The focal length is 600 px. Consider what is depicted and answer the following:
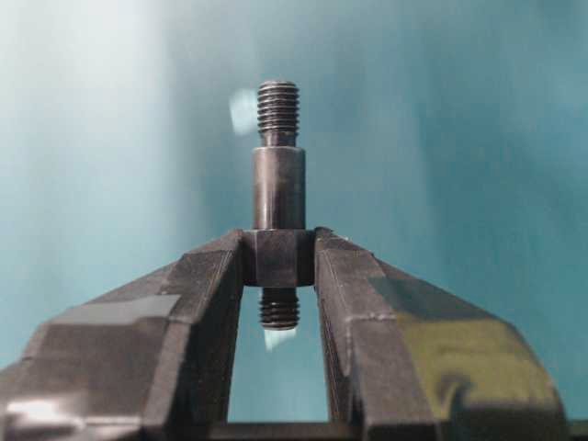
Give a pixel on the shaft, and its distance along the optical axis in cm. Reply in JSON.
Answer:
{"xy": [277, 203], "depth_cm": 15.6}

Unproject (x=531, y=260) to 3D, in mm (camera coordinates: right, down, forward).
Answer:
(92, 12, 228)

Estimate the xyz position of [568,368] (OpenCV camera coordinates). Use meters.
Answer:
(0.103, 0.052, 0.220)

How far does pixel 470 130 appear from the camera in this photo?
238 mm

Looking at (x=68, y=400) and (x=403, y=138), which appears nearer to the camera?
(x=68, y=400)

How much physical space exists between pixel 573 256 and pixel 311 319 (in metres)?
0.10

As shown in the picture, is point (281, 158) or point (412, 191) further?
point (412, 191)

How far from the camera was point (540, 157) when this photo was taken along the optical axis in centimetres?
23.4

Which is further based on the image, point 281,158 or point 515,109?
point 515,109

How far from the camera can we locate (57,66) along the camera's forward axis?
25.2cm

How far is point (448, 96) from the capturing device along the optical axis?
241 mm

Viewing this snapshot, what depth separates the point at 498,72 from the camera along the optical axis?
0.24m

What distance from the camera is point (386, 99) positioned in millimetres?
244

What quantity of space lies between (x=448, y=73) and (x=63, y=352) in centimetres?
20.8

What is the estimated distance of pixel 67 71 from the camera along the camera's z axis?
25.1 centimetres

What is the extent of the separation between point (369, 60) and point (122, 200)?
116 mm

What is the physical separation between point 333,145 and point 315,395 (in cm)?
9.8

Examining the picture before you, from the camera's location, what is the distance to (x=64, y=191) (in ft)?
0.80
